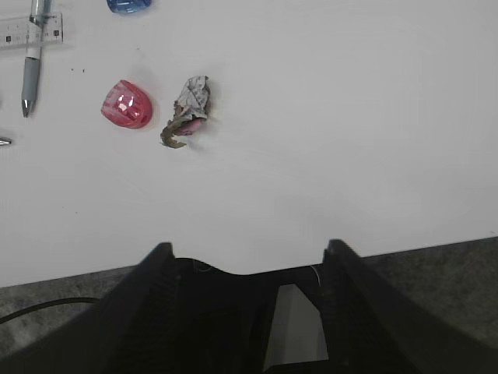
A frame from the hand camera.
Fill the blank with right or left so the sentence is incorrect for the camera view: 'The gripper is not to the ___ of the pink sharpener.'
[1] right
[2] left
-> 1
Starting from the centre of the picture, which direction leads toward the pink sharpener, right or left?
[1] right
[2] left
-> 2
